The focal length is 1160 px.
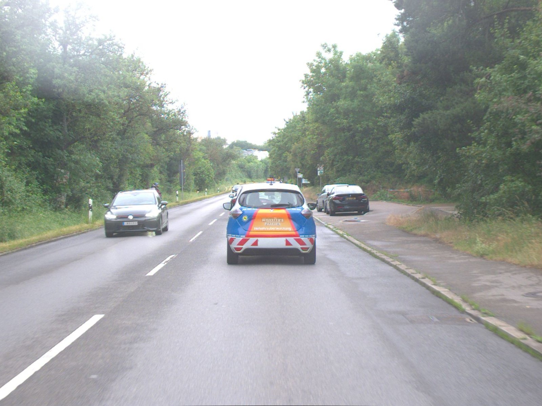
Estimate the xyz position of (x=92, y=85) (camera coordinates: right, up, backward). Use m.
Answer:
(-8.79, 5.76, -57.18)

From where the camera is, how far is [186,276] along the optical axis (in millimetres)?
18893

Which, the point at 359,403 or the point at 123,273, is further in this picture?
the point at 123,273

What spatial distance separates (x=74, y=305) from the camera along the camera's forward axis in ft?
48.6

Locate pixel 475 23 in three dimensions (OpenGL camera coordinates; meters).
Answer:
(5.61, 4.92, -31.88)

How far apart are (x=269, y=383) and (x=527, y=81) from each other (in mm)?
18737

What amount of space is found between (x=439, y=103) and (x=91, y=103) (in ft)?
74.9

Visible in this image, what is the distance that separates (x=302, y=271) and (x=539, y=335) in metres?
9.07

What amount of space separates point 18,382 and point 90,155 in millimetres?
45437

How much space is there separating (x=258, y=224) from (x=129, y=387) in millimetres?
12290

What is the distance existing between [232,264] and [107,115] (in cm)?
3715

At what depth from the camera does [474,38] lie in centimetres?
3189

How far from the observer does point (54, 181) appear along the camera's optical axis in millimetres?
53569

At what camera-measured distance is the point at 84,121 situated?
181 ft

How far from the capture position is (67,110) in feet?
174

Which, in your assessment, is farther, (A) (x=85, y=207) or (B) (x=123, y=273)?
(A) (x=85, y=207)

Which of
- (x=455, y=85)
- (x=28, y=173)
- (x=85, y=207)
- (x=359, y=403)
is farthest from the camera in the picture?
(x=85, y=207)

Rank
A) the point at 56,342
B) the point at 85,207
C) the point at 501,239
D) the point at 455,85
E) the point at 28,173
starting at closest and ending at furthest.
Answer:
the point at 56,342
the point at 501,239
the point at 455,85
the point at 28,173
the point at 85,207

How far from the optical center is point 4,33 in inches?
1356

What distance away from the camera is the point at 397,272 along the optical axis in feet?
66.1

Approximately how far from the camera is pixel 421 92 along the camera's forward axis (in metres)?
33.2

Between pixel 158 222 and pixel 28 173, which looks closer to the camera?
pixel 158 222

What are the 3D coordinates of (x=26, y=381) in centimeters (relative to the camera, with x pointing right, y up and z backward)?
(-188, -136, -893)
